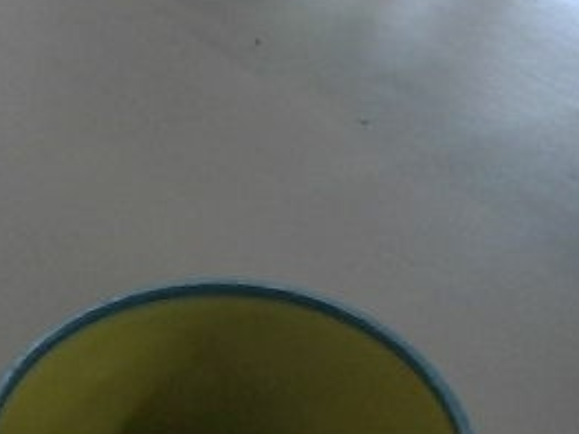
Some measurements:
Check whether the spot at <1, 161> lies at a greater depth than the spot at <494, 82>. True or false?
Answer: false
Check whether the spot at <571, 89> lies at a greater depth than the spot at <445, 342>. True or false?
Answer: true
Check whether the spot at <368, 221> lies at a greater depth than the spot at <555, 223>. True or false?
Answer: false
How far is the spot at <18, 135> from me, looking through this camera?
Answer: around 17.4 in
